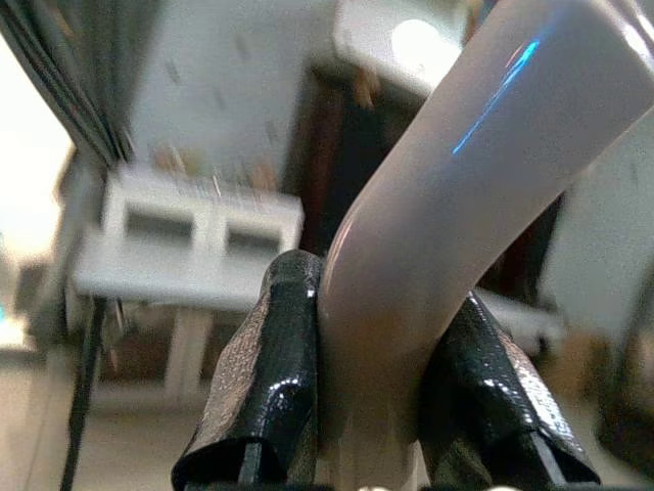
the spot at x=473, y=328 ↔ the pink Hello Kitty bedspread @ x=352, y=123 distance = No pink Hello Kitty bedspread visible
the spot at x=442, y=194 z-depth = 5.7 cm
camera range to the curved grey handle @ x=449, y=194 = 5.7 cm
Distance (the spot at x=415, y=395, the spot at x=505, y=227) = 3.1 cm
